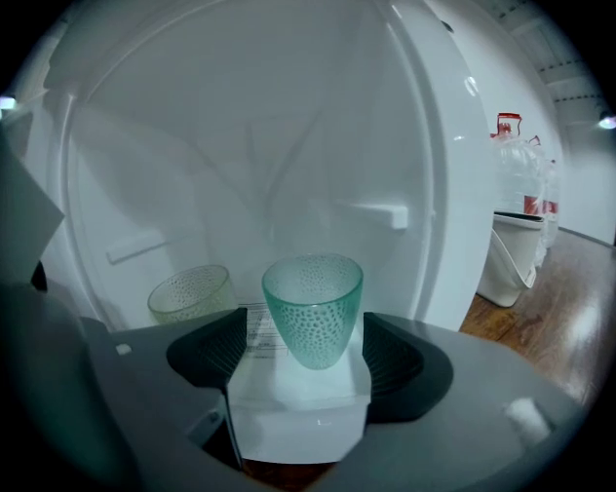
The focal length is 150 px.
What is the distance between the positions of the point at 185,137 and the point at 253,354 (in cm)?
31.0

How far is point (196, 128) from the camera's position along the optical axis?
148 millimetres

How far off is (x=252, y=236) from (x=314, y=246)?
0.296 ft

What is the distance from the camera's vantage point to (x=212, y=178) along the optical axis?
17.6 centimetres

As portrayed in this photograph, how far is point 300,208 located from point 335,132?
104mm

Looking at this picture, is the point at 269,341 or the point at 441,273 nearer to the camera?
the point at 441,273

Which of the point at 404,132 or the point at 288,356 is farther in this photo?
the point at 288,356

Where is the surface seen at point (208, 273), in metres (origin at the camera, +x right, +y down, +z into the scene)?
(-0.102, 0.028, 0.133)

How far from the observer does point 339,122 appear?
0.128m

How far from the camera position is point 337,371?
119 mm

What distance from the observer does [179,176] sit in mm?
167

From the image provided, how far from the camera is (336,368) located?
12.2 centimetres

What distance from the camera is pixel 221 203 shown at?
18.8 cm

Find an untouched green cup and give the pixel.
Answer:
(312, 305)

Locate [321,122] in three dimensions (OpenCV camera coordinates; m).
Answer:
(0.018, -0.163, 0.158)

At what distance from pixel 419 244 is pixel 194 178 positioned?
268mm

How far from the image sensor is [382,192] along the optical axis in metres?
0.087

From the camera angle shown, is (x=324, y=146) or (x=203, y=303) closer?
(x=203, y=303)
